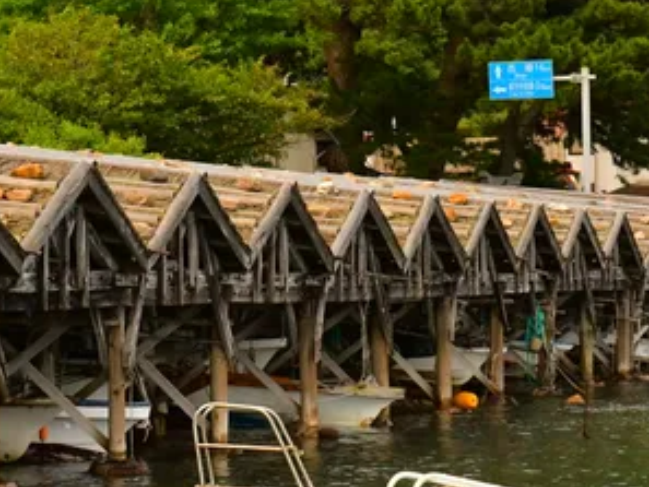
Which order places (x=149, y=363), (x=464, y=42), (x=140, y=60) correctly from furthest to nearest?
(x=464, y=42) > (x=140, y=60) > (x=149, y=363)

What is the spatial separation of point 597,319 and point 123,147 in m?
14.2

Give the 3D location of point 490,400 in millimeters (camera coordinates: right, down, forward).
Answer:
(3344, 3168, 47160)

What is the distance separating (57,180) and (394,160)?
35.2 meters

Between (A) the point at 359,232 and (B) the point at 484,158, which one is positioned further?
(B) the point at 484,158

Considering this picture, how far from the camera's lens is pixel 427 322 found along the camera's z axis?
49966 millimetres

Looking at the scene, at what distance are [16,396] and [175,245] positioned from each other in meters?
3.24

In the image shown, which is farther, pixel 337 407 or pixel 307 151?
pixel 307 151

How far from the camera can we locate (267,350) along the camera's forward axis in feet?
138

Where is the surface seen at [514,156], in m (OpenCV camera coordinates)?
(5.19, -2.38, 63.87)

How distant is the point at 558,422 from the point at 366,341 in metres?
3.89

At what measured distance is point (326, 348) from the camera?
4673cm

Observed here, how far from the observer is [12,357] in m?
33.9

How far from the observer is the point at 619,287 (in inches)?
2047

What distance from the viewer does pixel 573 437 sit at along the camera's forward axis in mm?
40107

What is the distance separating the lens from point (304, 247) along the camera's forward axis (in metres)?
39.0

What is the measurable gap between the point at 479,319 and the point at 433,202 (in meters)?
10.5

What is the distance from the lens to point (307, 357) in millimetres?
38767

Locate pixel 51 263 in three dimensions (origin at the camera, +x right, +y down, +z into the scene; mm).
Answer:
(-3697, 266, 31839)

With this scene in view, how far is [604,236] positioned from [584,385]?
3486 millimetres

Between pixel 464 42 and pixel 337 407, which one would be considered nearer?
pixel 337 407

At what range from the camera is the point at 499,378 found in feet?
156

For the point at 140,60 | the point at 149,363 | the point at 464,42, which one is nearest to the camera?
the point at 149,363
